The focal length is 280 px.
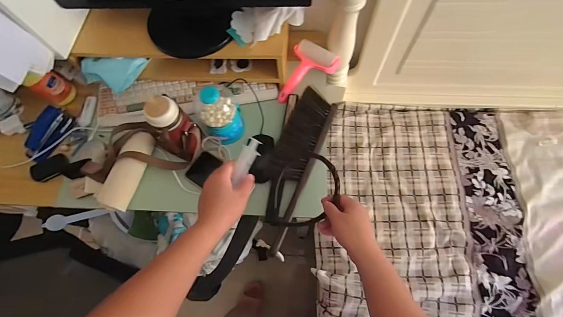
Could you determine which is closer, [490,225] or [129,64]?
[129,64]

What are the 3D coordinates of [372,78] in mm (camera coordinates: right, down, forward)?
(270, -237, 821)

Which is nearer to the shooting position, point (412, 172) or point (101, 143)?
point (101, 143)

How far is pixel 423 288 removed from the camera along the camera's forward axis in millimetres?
687

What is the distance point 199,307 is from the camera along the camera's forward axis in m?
1.124

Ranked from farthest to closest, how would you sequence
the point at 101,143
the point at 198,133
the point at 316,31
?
the point at 316,31 > the point at 101,143 > the point at 198,133

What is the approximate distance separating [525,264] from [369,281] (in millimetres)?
636

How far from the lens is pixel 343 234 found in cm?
39.7

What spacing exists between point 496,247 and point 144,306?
0.827m

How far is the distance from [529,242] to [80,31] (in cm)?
121.4

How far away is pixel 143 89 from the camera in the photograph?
2.231 feet

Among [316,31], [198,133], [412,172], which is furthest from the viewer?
[412,172]

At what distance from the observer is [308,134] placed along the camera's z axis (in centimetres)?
60.2

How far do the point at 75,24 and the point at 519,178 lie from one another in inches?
46.67

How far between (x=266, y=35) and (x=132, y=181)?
0.420 m

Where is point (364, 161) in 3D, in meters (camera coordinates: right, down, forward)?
(0.244, 0.008, 0.821)

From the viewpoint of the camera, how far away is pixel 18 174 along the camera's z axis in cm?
71.7

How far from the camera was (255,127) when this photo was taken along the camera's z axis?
646 mm

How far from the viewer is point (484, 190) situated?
778 millimetres

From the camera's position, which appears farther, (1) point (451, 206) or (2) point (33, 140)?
(1) point (451, 206)

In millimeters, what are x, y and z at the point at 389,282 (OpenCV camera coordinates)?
(135, 155, 347)

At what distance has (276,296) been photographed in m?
1.333

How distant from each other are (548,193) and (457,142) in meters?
0.259
